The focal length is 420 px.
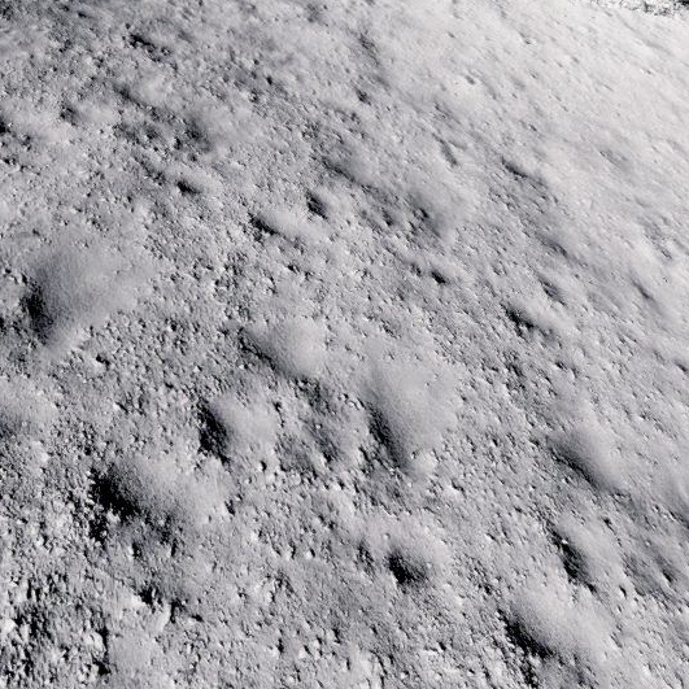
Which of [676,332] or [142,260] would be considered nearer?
[142,260]

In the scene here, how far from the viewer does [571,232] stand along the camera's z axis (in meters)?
8.22

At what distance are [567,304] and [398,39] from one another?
30.6ft

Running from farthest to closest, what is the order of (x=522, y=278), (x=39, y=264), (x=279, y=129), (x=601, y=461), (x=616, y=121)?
1. (x=616, y=121)
2. (x=279, y=129)
3. (x=522, y=278)
4. (x=601, y=461)
5. (x=39, y=264)

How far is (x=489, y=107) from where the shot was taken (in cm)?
1035

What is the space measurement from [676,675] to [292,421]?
4.63 m

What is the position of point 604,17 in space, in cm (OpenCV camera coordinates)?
(864, -1097, 1463)

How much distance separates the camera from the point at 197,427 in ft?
13.8

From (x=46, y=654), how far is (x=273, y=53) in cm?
1110

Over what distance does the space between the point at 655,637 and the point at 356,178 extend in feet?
24.1

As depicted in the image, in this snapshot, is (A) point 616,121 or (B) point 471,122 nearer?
(B) point 471,122

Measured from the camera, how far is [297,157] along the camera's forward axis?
7349 millimetres

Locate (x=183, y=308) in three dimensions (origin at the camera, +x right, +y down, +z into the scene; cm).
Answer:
(-199, -45, 498)

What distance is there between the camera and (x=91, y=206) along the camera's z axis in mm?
5404

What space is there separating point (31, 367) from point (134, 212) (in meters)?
2.63

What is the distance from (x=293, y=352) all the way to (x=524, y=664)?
12.7 feet

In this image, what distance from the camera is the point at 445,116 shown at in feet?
31.8

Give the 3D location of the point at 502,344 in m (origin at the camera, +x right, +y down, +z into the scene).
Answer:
(2.26, 0.00, 6.15)

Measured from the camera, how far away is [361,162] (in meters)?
7.81

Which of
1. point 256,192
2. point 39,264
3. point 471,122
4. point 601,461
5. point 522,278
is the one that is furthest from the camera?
point 471,122

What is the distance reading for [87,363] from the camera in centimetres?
420

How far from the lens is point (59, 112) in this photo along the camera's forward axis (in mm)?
6294

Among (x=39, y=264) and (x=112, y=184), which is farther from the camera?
(x=112, y=184)
